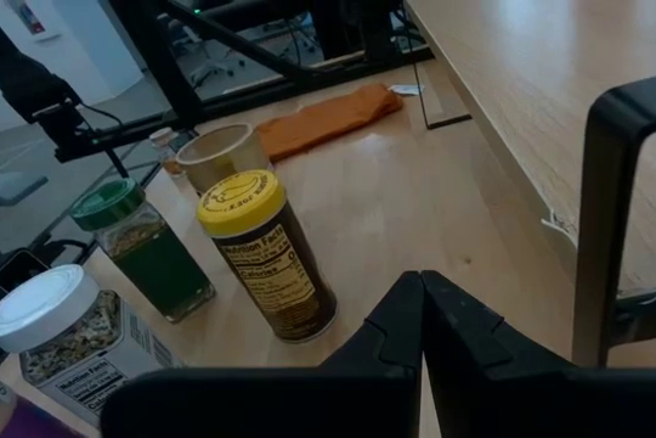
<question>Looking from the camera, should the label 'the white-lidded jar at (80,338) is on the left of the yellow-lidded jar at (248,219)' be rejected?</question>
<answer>no</answer>
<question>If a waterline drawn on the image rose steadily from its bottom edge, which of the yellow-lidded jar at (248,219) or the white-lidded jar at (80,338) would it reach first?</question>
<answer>the white-lidded jar</answer>
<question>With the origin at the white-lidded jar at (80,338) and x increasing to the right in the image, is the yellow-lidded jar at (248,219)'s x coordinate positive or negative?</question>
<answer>positive</answer>
